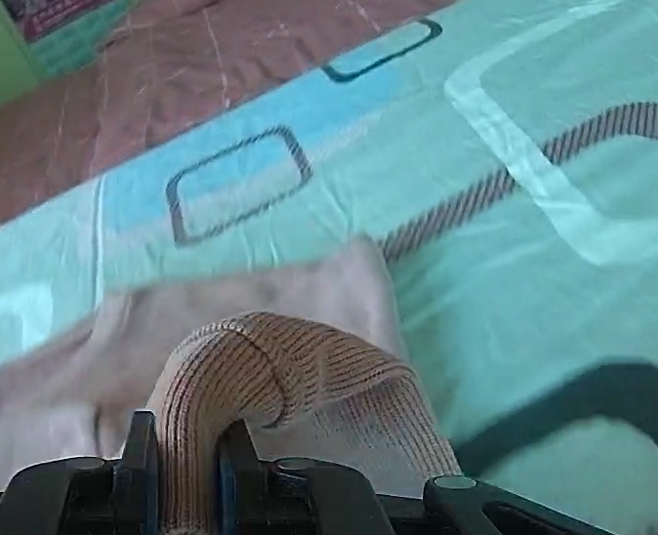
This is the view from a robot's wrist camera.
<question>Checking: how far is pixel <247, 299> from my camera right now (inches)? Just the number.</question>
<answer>16.4</answer>
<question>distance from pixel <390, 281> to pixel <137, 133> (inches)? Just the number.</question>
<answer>38.0</answer>
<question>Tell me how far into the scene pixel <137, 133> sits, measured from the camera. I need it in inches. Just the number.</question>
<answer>48.6</answer>
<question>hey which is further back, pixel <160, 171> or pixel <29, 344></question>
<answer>pixel <160, 171></answer>
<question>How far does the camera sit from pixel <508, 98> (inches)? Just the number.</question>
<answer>18.6</answer>
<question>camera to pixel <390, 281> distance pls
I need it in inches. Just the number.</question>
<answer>14.8</answer>
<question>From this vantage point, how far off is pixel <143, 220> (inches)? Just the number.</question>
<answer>21.1</answer>
